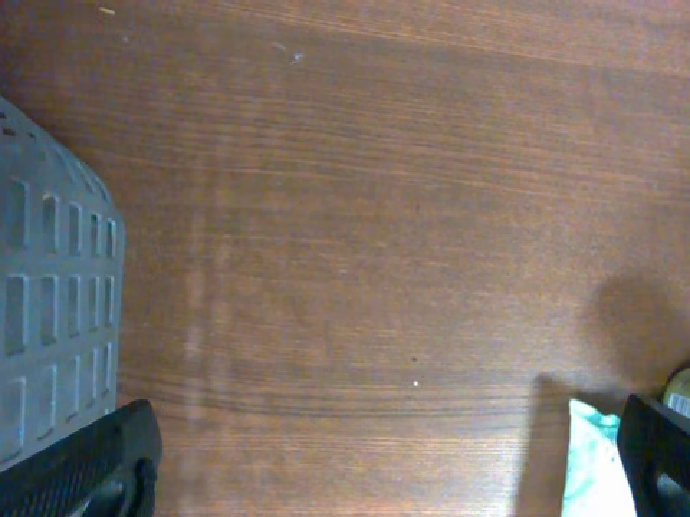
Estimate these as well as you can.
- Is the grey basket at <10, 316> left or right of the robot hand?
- Left, as far as I can tell.
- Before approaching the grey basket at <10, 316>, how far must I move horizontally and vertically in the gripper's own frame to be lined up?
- Move the gripper 14.2 centimetres left and 2.3 centimetres down.
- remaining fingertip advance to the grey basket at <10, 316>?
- 7.5 centimetres in the pointing direction.
